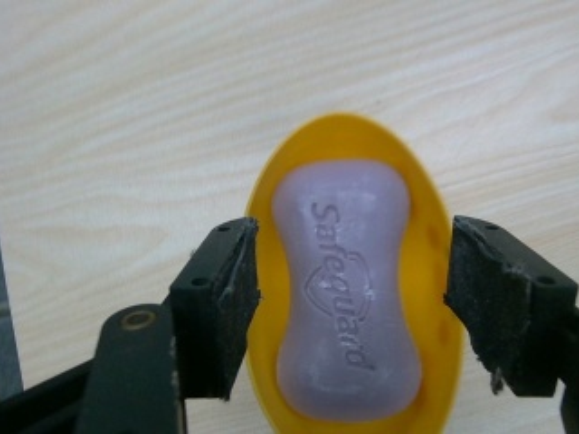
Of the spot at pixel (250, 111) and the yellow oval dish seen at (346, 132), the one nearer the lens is the yellow oval dish seen at (346, 132).
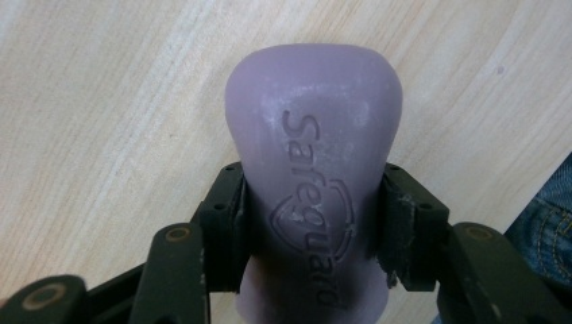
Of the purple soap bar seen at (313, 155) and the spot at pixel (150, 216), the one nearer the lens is the purple soap bar seen at (313, 155).
